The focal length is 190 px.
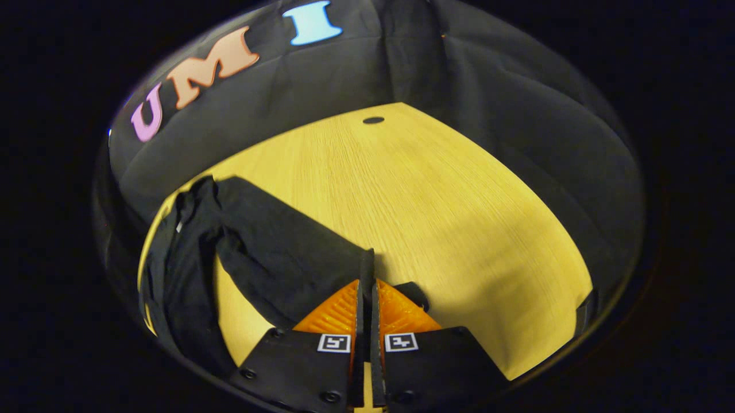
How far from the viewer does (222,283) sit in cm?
19.3

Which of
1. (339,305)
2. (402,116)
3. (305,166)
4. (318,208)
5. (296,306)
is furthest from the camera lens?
(402,116)

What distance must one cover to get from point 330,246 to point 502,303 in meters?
0.186

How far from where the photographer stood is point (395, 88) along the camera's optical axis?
18.67 inches

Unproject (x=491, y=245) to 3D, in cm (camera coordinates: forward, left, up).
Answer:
(16.2, -13.2, -2.4)

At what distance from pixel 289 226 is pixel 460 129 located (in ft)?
2.467

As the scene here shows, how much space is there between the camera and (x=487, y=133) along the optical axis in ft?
1.666

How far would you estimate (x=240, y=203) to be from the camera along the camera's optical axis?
0.273m

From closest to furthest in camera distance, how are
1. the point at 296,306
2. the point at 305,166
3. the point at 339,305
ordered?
the point at 339,305 < the point at 296,306 < the point at 305,166

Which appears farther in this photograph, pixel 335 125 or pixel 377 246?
pixel 335 125

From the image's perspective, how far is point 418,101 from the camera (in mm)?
523

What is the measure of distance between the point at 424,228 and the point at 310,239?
126 mm

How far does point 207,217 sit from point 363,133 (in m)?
0.370

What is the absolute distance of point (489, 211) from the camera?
0.186 meters

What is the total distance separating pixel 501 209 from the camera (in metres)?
0.184

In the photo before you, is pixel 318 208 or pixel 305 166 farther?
pixel 305 166

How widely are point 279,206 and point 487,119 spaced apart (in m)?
0.722

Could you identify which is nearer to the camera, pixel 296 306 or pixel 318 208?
pixel 296 306

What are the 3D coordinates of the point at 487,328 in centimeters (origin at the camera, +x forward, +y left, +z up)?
(11.4, -10.9, -10.3)

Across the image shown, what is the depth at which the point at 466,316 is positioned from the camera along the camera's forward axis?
0.127m

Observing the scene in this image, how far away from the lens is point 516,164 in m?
0.481

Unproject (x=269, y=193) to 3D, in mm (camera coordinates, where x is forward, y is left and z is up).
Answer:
(280, 152, 58)

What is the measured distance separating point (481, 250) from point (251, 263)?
0.829 ft
